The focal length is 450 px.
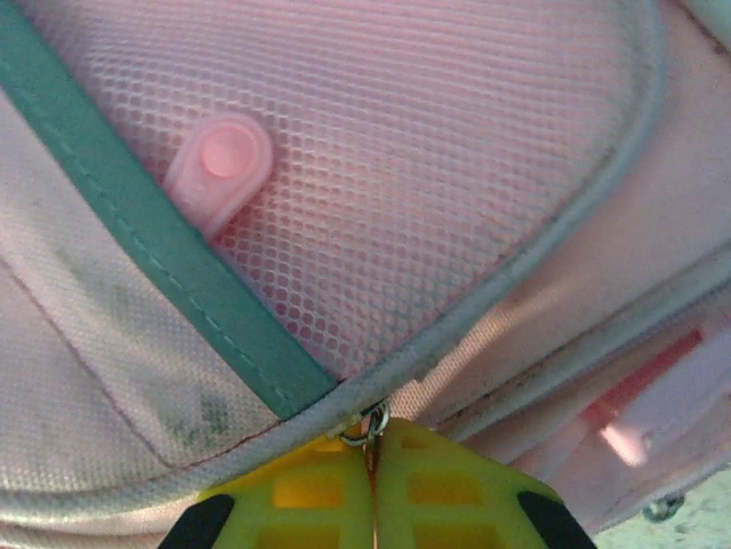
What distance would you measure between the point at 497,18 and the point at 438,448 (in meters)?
0.088

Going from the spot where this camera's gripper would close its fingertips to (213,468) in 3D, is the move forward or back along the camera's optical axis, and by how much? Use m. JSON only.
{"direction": "back", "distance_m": 0.021}

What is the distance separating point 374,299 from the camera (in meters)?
0.080

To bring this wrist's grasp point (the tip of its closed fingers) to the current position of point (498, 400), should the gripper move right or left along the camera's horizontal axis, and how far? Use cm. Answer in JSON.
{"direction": "right", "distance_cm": 2.5}

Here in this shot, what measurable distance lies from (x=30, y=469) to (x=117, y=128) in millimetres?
60

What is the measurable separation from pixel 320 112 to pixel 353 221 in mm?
23

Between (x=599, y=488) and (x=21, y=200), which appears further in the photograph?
(x=599, y=488)

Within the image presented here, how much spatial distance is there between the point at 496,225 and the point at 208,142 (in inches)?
2.19

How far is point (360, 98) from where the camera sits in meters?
0.088

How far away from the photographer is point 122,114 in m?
0.083

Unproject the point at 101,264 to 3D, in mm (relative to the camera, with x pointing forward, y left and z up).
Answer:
(77, 46, 2)

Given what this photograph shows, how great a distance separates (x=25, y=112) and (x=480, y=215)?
0.084 metres

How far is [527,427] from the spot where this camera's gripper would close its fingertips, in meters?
0.035

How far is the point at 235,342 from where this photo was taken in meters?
0.075

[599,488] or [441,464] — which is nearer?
[441,464]

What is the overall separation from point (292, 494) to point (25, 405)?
0.049 m

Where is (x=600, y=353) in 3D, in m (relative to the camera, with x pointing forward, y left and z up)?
(0.089, -0.047, -0.015)

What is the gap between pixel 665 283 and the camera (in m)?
0.087

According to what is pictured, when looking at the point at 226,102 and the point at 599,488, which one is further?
the point at 599,488

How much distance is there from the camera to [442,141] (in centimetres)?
8.7

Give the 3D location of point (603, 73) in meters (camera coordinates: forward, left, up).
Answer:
(0.091, -0.049, 0.042)

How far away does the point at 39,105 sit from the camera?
0.079 metres

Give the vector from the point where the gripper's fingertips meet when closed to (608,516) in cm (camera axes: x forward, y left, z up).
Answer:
(2.2, -6.1, -2.7)

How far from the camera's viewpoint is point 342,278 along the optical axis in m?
0.080

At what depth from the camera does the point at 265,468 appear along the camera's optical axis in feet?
0.228
